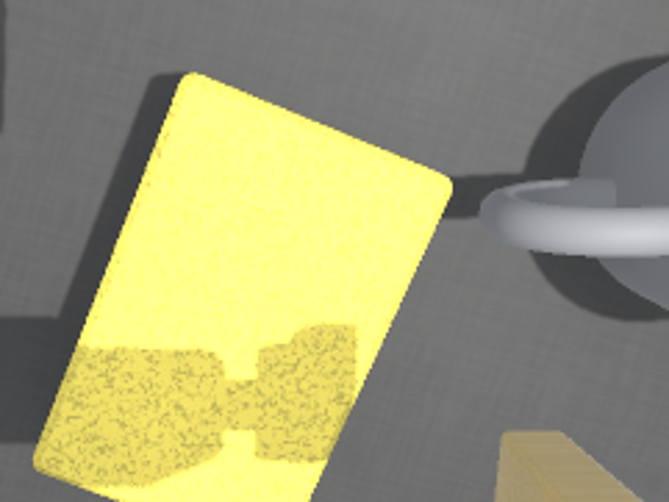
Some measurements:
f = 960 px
Q: Check: point (145, 228) nearer than 43 cm to camera? (yes/no)
A: Yes.
Q: Which object lies further away from the lens, the sponge located at (240, 314) or point (437, 439)? Reply in plain English.
A: Looks like point (437, 439).
Q: Measure how far the sponge located at (240, 314) and point (362, 23) are from each other. Answer in cm. Reply in plain English.
A: The distance is about 8.1 cm.
Q: Point (437, 439) to point (212, 400), how far in cm? Reply in plain English.
A: Best guess: 7.5 cm.
